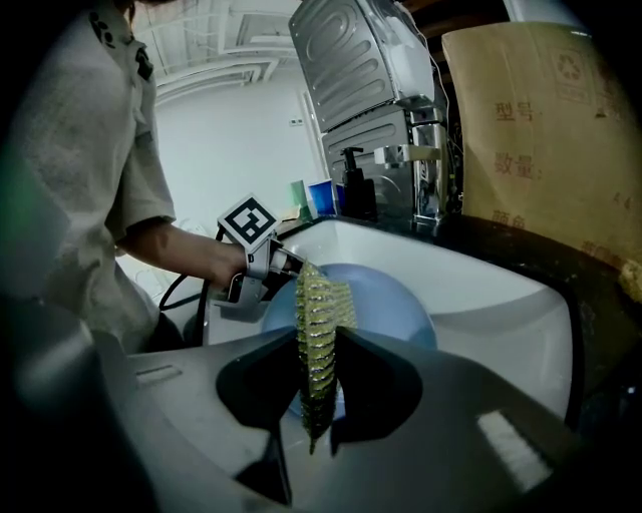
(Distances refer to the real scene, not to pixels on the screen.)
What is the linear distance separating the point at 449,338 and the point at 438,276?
0.093m

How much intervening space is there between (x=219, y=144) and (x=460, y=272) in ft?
7.976

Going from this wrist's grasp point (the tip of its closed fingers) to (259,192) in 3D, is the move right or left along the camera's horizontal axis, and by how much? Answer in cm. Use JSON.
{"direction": "left", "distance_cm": 90.0}

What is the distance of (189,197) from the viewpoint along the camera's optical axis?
1475 millimetres

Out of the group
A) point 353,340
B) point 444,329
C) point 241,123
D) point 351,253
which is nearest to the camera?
point 353,340

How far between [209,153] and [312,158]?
1.470 metres

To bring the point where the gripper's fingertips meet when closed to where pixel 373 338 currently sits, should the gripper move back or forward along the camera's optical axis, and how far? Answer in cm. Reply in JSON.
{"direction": "back", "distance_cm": 3.1}

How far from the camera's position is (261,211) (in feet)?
0.650

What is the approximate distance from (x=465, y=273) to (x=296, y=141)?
2511 mm

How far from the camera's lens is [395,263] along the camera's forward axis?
253mm

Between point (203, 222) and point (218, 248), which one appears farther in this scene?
point (203, 222)

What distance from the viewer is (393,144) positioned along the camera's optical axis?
459mm

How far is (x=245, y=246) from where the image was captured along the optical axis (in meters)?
0.181

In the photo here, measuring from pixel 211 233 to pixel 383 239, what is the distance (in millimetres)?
2205

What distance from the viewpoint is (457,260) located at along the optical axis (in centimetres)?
16.1

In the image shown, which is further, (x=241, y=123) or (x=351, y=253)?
(x=241, y=123)

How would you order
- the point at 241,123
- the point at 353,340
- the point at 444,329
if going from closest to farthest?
the point at 353,340 < the point at 444,329 < the point at 241,123

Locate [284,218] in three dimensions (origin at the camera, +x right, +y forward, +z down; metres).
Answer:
(-0.112, 0.408, -0.091)

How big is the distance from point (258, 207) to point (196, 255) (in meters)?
0.116

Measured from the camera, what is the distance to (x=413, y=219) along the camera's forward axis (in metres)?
0.234

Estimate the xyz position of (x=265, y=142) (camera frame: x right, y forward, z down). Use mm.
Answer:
(-815, 1742, -1496)

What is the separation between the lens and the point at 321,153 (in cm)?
218.2

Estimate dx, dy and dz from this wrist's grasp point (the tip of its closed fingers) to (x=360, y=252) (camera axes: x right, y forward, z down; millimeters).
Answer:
(85, 219, -50)

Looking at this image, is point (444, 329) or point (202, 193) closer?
point (444, 329)

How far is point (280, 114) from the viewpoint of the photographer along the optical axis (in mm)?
1677

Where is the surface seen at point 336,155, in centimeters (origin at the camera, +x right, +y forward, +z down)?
(6.1, 71.3, -50.0)

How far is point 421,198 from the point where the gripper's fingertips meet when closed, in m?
0.237
